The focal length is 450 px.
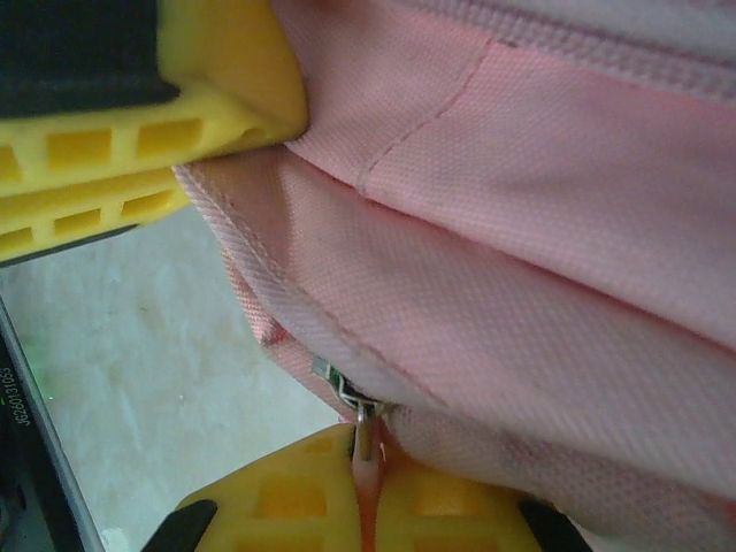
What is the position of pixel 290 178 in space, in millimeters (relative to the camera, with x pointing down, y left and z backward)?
(-18, 14, -80)

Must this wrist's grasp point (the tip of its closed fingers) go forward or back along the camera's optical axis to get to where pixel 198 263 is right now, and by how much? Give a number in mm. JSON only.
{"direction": "forward", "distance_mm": 81}

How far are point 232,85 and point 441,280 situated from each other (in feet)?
0.128

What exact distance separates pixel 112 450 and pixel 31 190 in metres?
0.181

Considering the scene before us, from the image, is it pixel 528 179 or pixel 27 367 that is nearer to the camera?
pixel 528 179

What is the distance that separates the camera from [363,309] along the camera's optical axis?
6.5cm

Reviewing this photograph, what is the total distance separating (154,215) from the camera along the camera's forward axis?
0.092m

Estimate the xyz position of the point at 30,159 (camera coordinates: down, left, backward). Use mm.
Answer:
(-14, 39, -52)

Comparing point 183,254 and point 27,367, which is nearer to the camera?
point 183,254

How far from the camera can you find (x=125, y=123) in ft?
0.179

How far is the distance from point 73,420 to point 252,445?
0.420 ft

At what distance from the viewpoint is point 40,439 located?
23.8 centimetres

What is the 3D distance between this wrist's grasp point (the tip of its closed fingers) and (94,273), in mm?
187

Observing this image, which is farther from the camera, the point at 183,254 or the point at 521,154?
the point at 183,254

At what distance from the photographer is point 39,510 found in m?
0.220

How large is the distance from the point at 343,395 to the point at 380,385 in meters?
0.019

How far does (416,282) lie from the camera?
0.064 metres

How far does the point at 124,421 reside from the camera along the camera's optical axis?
0.196 metres

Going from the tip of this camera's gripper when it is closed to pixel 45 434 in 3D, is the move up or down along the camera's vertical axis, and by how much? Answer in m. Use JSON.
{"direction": "down", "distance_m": 0.046}

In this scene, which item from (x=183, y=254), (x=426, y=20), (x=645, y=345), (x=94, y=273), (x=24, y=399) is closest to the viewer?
(x=645, y=345)

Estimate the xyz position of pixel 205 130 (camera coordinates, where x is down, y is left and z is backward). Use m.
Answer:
(-0.022, 0.023, -0.065)

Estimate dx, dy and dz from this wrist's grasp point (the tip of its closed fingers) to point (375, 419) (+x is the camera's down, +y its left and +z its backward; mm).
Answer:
(-11, -1, 14)

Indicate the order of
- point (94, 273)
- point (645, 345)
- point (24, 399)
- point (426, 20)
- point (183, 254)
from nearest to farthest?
point (645, 345) < point (426, 20) < point (183, 254) < point (94, 273) < point (24, 399)

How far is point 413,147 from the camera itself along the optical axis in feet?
0.237

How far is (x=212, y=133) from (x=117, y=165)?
0.045 ft

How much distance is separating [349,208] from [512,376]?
3.7 cm

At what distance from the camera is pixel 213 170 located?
7.3 cm
